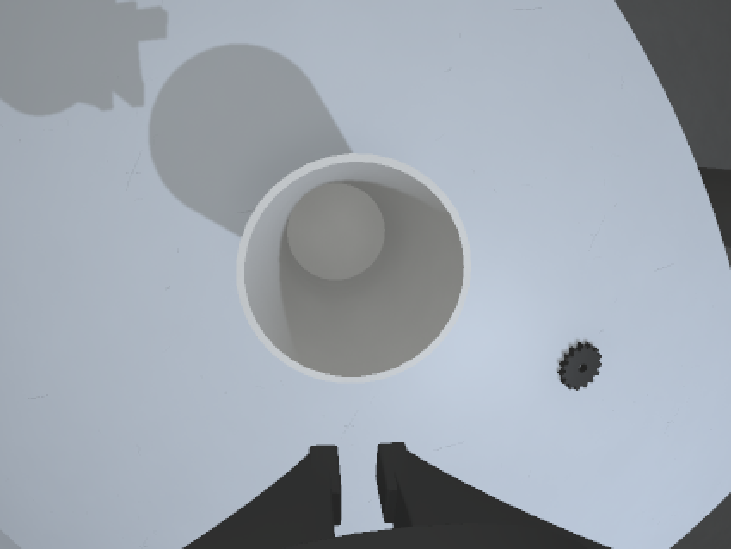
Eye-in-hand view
### Along the viewing direction, how far away is pixel 257,183?
(1) 25.8 centimeters
(2) 43.5 centimeters
1

### closer to camera: pixel 162,92 or the gear at 573,369?
(1) the gear at 573,369
(2) pixel 162,92
2

### From the camera, how far is pixel 150,351?
(1) 14.1 centimeters
(2) 27.4 centimeters
2

### From this vantage point, how far off is the cup at 353,269?
(1) 40.3 centimeters
(2) 27.4 centimeters
2

### Along the viewing direction, how far away is pixel 50,358?
(1) 26.5 centimeters
(2) 54.8 centimeters
(3) 113.0 centimeters
1

### How far back from the lens is pixel 350,336?
(1) 21.3 centimeters
(2) 14.9 centimeters
(3) 30.4 centimeters
(4) 10.5 centimeters
1

### What distance separates pixel 164,229 from the camera?
(1) 25.7 centimeters
(2) 13.1 centimeters
(3) 9.3 centimeters
(4) 18.3 centimeters
1

